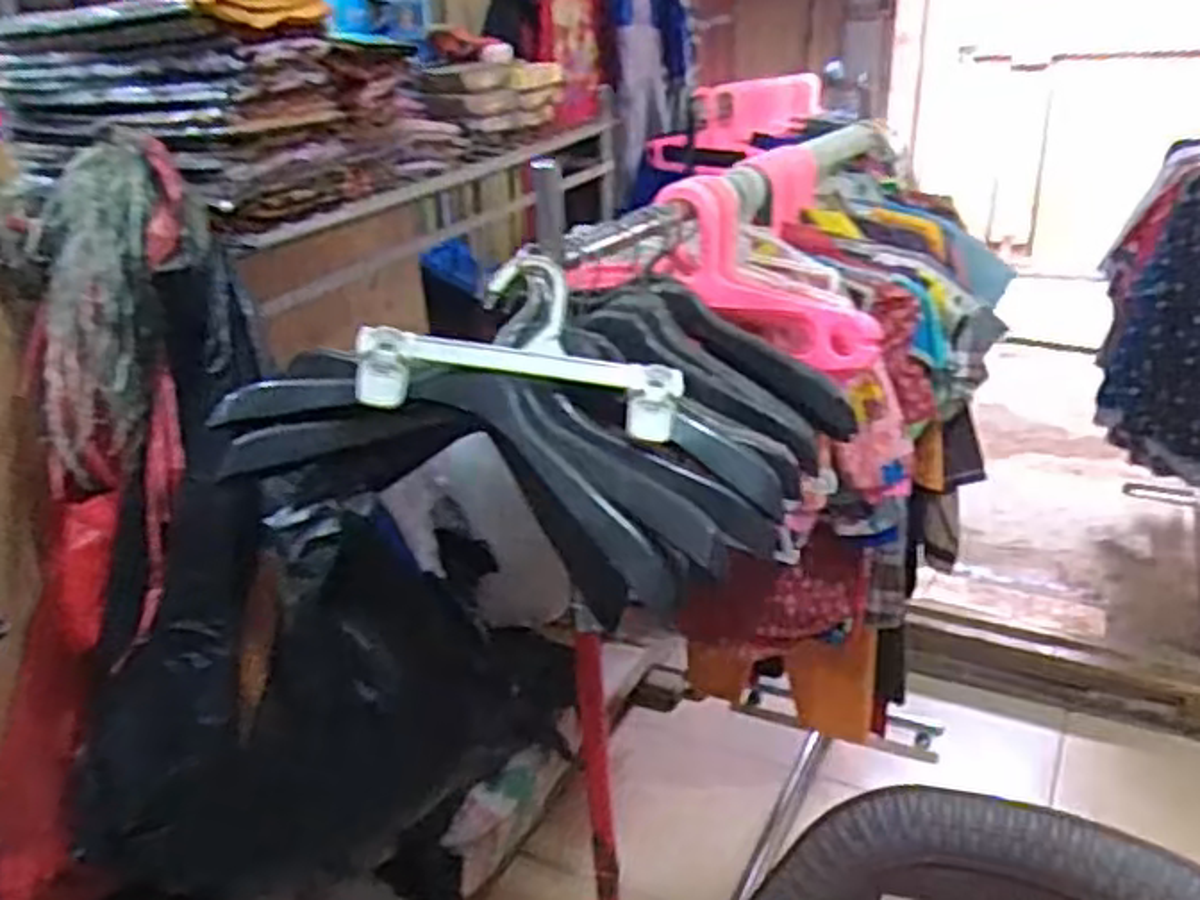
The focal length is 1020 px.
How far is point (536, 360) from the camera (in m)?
0.82
